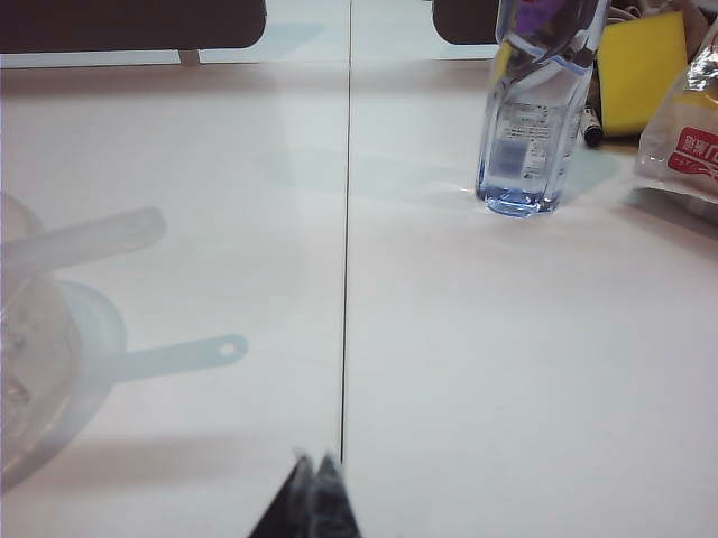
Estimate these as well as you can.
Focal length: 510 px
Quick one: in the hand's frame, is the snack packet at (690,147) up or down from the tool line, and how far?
down 3 cm
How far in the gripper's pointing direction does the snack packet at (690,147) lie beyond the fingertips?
27 cm
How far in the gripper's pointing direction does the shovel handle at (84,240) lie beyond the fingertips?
24 cm
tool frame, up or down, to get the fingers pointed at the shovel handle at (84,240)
down
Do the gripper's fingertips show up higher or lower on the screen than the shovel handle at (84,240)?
lower
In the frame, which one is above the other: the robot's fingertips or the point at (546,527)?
the robot's fingertips
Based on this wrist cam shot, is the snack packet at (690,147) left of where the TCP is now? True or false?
false
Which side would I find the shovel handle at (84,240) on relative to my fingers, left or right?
left
